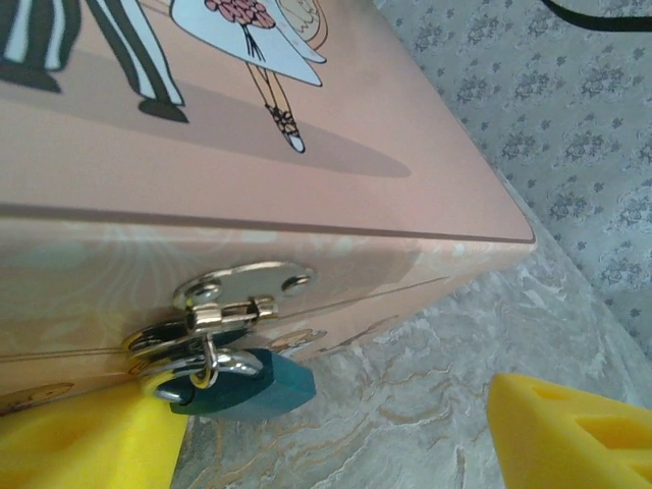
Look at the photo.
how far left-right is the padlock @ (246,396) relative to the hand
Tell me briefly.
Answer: Roughly 0.017 m left for the padlock @ (246,396).
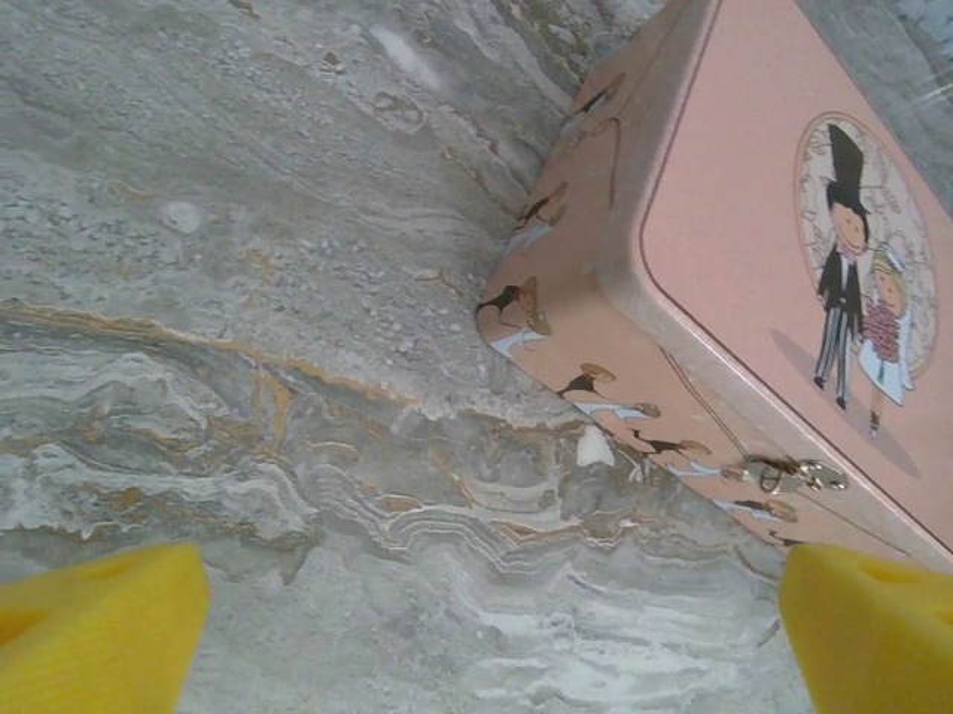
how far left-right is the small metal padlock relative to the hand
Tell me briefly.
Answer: Roughly 0.109 m right for the small metal padlock.
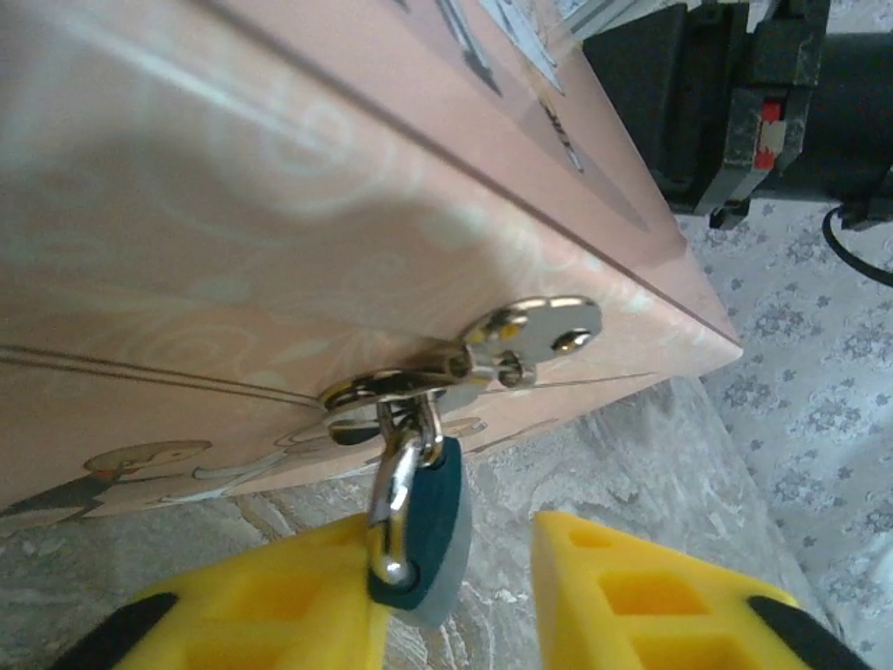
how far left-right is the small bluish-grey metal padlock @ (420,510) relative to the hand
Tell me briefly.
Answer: Roughly 0.006 m left for the small bluish-grey metal padlock @ (420,510).
